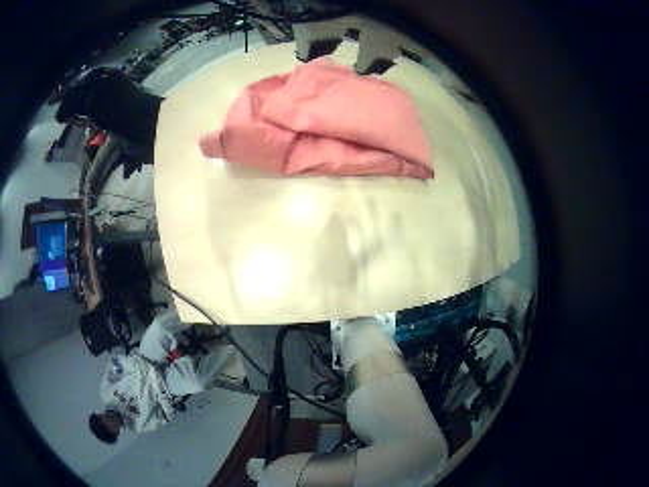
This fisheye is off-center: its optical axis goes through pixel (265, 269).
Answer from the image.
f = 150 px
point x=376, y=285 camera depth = 8.2 inches.
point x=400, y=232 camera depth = 7.1 inches.
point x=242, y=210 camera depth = 10.1 inches.
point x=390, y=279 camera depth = 7.9 inches.
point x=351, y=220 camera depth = 8.1 inches.
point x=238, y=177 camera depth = 9.8 inches.
